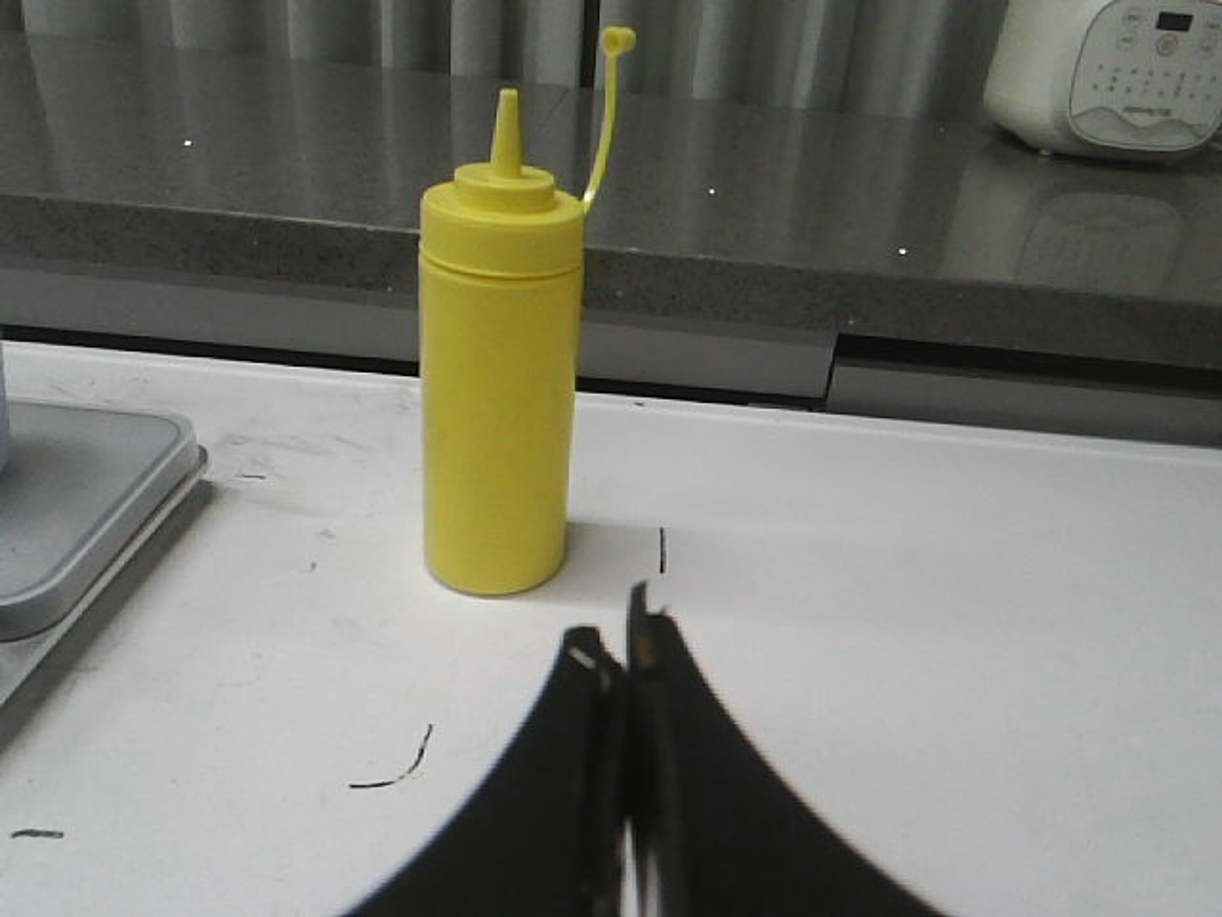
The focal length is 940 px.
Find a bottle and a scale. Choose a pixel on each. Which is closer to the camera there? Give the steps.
Bottle: at (503, 234), depth ~ 32.8 cm
Scale: at (90, 476), depth ~ 39.6 cm
Compare the depths: 32.8 < 39.6
Answer: bottle
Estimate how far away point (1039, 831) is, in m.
0.317
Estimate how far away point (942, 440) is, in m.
0.574
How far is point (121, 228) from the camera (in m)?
0.550
